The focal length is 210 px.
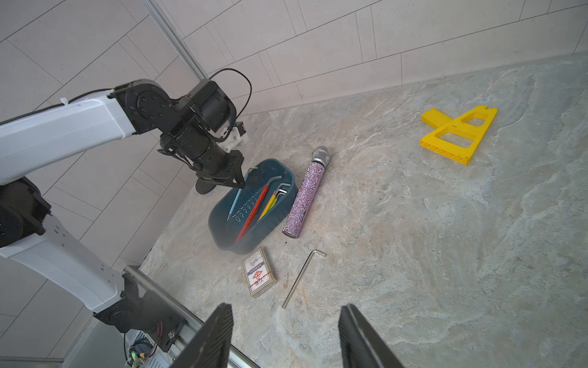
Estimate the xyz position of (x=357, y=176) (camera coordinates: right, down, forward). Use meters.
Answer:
(0.167, -0.037, 0.484)

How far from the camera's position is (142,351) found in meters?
0.476

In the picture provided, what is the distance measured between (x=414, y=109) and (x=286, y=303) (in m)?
0.518

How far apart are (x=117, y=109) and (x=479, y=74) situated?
723mm

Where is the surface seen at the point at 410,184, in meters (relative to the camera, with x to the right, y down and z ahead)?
(0.250, -0.016, 0.414)

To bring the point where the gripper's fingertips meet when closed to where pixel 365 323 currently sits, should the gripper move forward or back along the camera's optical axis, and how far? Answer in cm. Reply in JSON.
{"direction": "back", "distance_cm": 1.7}

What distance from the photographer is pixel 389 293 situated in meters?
0.336

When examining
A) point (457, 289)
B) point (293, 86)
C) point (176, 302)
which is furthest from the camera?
point (293, 86)

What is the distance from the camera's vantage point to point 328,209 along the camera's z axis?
47.3 cm

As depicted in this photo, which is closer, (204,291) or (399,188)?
(399,188)

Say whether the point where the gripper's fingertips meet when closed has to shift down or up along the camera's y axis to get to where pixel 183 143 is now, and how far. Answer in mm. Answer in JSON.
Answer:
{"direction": "up", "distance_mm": 133}

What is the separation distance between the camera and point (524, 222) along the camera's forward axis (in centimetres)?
30.4

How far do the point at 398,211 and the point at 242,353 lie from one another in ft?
1.296

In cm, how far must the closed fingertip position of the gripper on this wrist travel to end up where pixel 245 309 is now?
39.7

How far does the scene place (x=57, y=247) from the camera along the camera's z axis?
33.5 centimetres

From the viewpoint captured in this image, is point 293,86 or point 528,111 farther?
point 293,86

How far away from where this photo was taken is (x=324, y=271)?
0.402m

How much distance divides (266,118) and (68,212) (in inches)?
27.14

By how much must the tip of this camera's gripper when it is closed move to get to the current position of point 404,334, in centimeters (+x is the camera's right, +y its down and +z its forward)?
(17.3, 14.2, 20.6)

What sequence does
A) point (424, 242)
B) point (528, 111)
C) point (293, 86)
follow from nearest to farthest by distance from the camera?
1. point (424, 242)
2. point (528, 111)
3. point (293, 86)

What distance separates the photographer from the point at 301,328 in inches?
14.52

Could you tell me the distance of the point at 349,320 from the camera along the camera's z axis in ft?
0.275

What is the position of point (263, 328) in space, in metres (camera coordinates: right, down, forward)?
(-0.043, 0.245, 0.400)

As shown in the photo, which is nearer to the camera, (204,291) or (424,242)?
(424,242)

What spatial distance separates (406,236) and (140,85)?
48.8cm

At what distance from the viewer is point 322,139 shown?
60.8cm

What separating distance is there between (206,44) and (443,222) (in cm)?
92.5
